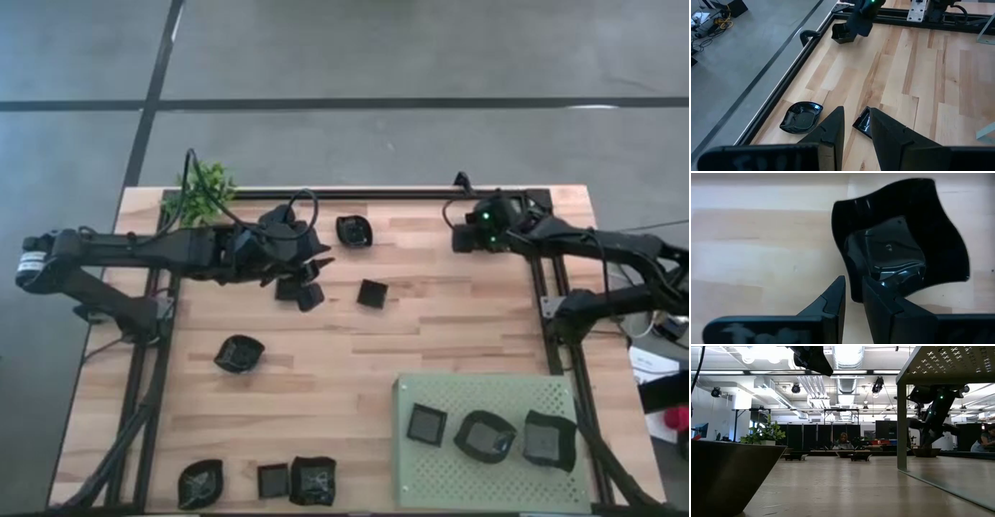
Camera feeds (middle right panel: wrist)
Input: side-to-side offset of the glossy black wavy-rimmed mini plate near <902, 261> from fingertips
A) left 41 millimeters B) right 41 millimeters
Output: B
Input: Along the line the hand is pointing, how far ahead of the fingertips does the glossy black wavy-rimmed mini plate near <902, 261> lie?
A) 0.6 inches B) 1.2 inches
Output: B
